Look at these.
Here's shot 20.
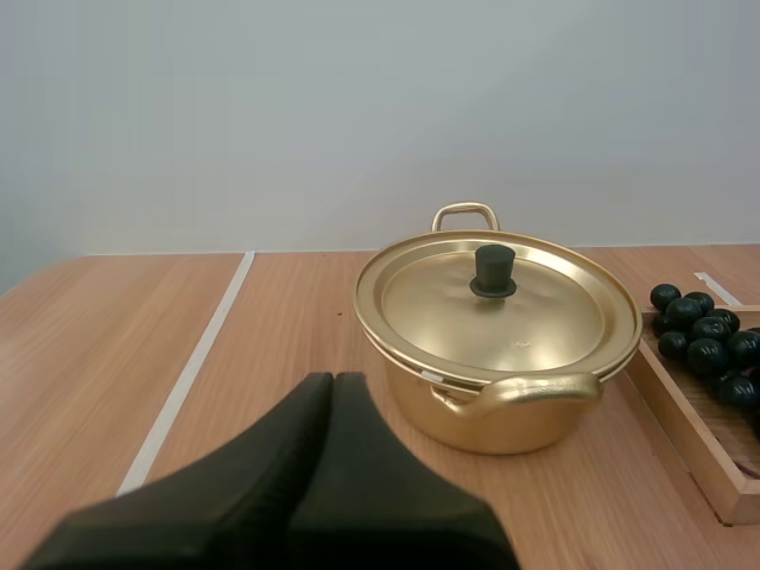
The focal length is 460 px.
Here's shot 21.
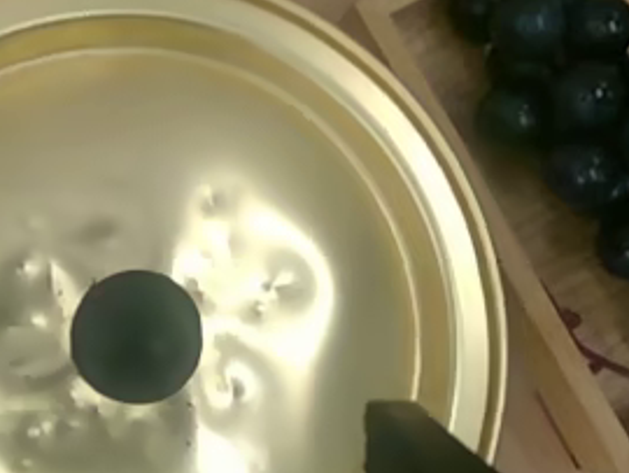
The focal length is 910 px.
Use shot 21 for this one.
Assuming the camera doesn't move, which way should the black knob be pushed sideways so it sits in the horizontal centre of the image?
right
